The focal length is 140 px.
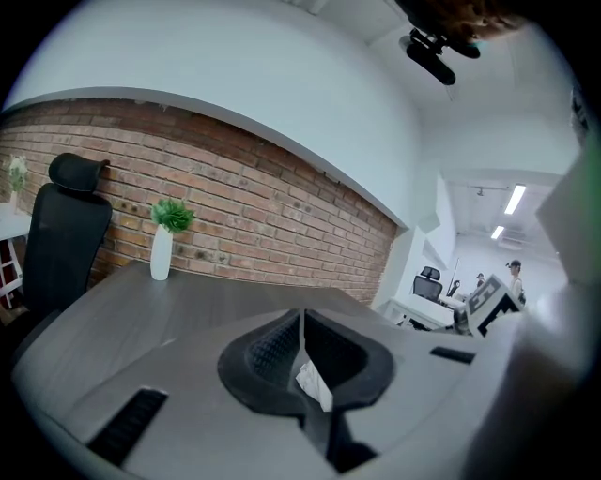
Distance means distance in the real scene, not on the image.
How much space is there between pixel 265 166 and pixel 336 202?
0.476 m

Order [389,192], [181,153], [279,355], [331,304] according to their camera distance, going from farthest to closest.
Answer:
[389,192] > [331,304] > [181,153] > [279,355]

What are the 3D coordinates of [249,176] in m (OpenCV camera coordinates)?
(-0.234, -0.291, 0.599)

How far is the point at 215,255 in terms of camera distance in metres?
0.587

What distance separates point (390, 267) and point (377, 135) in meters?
1.177

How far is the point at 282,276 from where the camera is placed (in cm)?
76.8

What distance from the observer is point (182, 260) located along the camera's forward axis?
1.698ft

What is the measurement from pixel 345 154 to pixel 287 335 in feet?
2.682

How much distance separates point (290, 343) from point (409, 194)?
1.531 meters

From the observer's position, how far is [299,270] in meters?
0.815

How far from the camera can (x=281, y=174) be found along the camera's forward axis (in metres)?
0.667

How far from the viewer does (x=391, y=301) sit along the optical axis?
3.517 feet

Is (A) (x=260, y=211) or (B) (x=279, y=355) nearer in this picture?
(B) (x=279, y=355)

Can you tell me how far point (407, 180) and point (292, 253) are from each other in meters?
1.204

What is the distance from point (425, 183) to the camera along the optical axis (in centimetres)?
108.8

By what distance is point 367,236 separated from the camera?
3.527 feet

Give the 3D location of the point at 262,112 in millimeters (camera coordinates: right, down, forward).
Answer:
(-151, -513, 443)

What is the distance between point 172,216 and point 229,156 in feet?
1.157

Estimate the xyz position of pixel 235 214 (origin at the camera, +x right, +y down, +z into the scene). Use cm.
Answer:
(-29.4, -11.6, 60.1)

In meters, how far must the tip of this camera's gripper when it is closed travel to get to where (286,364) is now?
0.048

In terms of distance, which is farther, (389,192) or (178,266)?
(389,192)

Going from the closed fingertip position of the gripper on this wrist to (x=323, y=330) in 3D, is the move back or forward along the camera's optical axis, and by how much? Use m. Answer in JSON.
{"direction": "back", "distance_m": 0.028}

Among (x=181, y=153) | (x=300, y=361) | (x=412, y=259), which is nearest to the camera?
(x=300, y=361)

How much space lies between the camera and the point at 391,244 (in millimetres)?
1298

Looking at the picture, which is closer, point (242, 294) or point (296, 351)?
point (296, 351)

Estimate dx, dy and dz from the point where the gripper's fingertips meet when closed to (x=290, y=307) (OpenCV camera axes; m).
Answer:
(-0.048, 0.229, 0.442)

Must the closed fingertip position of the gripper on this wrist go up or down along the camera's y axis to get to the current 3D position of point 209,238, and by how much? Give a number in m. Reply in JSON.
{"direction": "up", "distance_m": 0.059}
